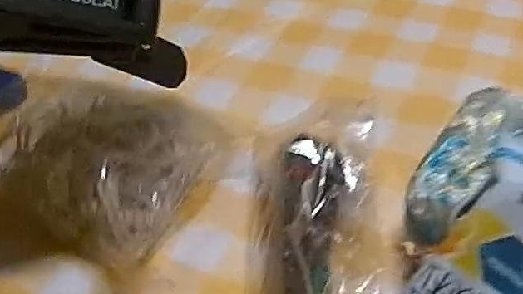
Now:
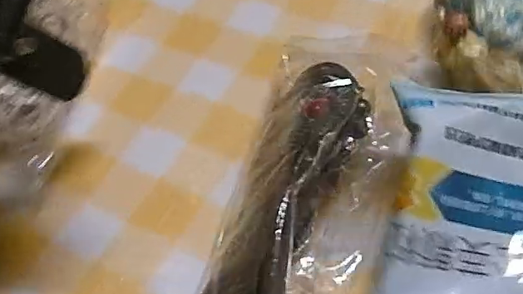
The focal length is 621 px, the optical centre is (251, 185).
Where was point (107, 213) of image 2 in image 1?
out of view
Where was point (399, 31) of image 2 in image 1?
[368, 250]
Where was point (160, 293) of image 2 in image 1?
out of view
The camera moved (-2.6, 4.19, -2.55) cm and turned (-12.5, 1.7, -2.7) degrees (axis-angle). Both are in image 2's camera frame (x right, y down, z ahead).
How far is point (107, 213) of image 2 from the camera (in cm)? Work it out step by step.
In image 1: out of view, so can't triangulate
Depth ≈ 21.5 cm
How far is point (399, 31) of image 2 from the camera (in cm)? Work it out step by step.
In image 1: (368, 250)
Lens distortion: too large to triangulate
Depth ≈ 25.0 cm
